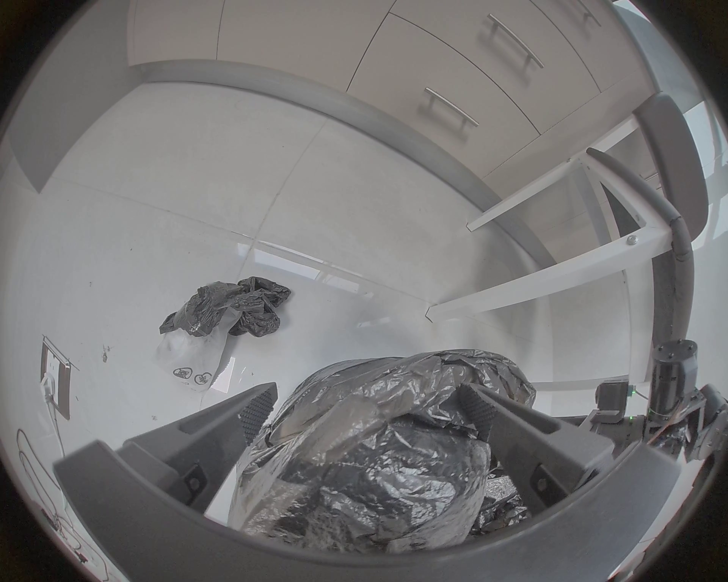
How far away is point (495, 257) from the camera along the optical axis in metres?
0.617

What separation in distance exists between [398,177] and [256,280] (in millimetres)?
464

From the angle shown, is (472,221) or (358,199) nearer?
(358,199)

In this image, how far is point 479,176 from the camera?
1.617 ft

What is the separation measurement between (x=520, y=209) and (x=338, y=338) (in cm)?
73.0

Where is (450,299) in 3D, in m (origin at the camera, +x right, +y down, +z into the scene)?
(0.213, 0.023, 0.456)

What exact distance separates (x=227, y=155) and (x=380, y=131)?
16.71 inches

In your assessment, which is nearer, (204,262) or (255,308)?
(255,308)

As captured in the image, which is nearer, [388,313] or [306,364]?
[306,364]

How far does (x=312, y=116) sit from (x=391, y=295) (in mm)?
539

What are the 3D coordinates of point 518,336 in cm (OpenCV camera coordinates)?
(54.6, 16.3, 57.1)

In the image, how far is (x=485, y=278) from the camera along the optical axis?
21.70 inches

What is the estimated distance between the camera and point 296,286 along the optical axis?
31.1 cm

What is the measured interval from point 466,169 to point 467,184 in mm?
100

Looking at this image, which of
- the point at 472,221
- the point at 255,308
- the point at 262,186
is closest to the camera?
the point at 255,308

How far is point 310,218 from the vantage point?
0.353 m

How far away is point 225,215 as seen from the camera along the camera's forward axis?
0.285 m

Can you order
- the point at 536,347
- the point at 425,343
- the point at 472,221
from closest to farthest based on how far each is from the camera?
the point at 425,343, the point at 472,221, the point at 536,347

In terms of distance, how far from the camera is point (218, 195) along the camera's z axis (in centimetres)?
28.5

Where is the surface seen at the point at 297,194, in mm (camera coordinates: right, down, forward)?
(-130, -188, 353)

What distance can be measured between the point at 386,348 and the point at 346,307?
10.7 cm

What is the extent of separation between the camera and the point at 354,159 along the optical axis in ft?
1.459

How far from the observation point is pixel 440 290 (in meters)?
0.449
